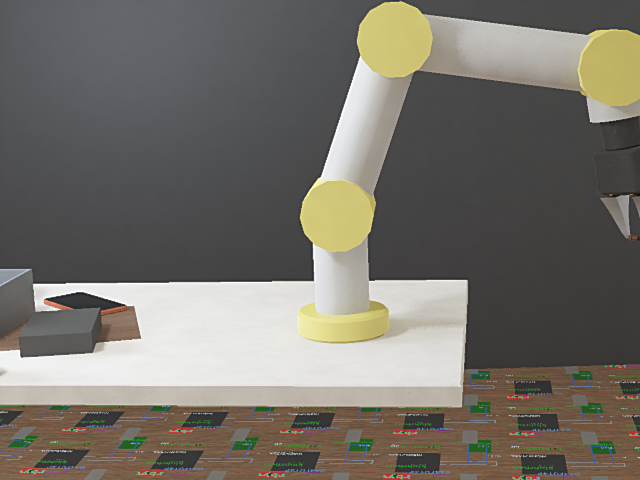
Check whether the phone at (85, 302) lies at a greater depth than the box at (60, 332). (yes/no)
yes
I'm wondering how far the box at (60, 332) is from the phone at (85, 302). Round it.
The distance from the phone at (85, 302) to the box at (60, 332) is 0.3 m.
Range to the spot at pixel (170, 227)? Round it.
From where the picture was taken, the spot at pixel (170, 227) is about 4.3 m away.
